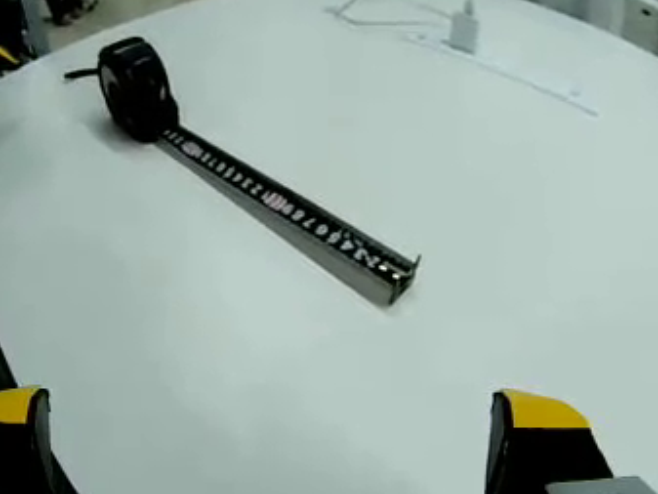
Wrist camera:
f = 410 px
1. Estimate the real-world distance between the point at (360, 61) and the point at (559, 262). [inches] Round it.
Approximately 12 in.
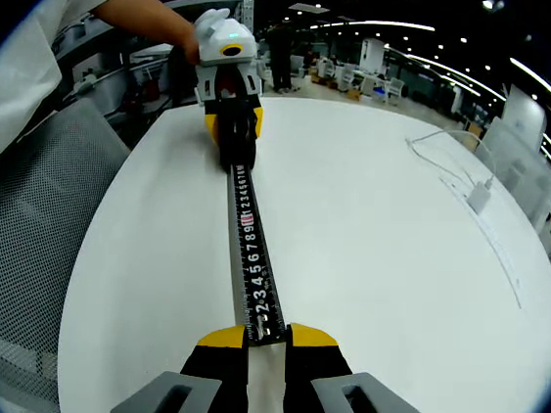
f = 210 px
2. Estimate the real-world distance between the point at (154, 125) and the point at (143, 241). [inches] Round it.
Approximately 15 in.
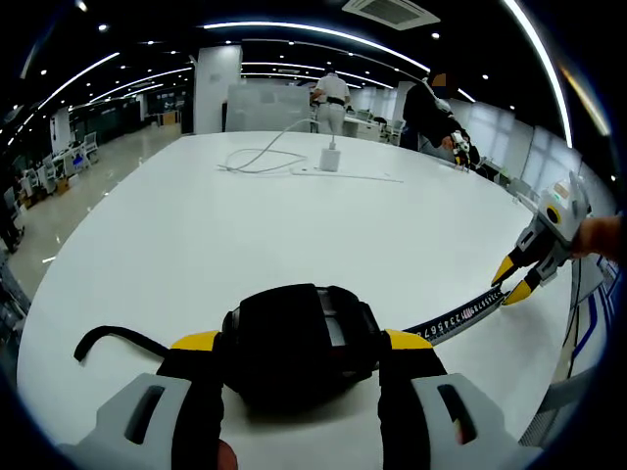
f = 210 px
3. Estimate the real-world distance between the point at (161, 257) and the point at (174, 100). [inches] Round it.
Approximately 217 in.
